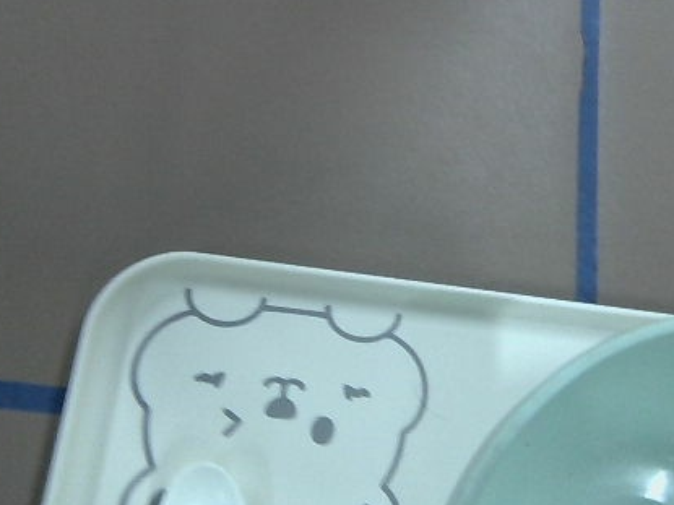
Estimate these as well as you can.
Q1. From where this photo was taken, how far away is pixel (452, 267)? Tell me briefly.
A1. 32 cm or so.

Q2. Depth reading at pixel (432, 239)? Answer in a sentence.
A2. It's 32 cm away.

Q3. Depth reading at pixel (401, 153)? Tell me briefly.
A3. Approximately 32 cm.

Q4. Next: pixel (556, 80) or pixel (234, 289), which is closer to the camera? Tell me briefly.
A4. Pixel (234, 289).

